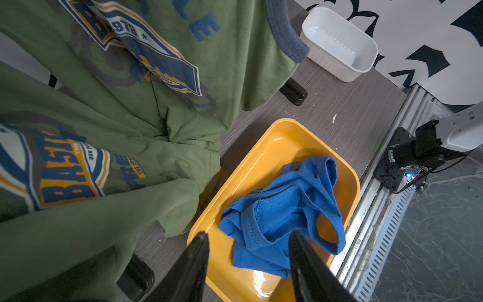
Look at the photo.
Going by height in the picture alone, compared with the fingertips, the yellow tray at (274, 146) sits higher.
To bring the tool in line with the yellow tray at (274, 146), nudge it right.
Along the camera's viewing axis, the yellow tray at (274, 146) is 44.9 centimeters out.
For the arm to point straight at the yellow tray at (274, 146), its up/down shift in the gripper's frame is 11.7 centimeters down.
